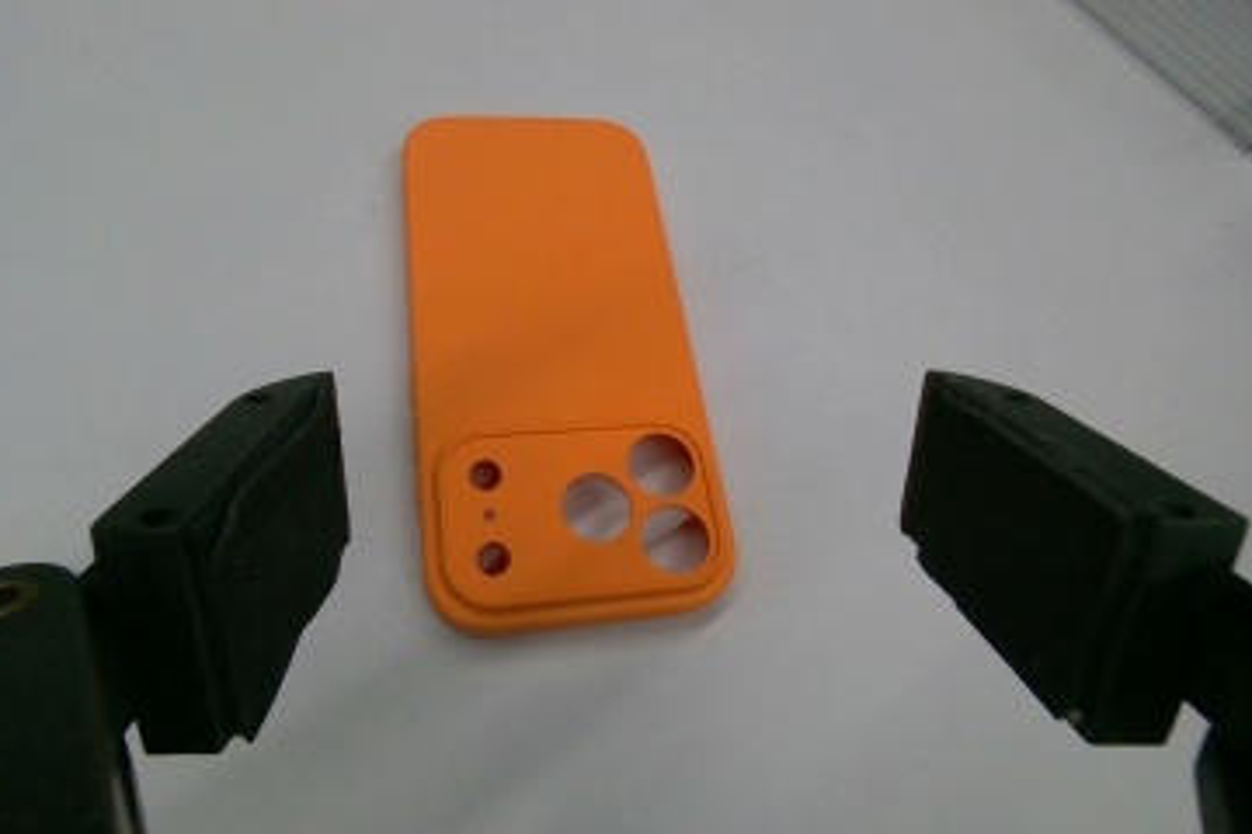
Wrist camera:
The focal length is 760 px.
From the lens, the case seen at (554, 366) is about 19.9 cm away.
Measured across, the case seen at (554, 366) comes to 7.6 cm.
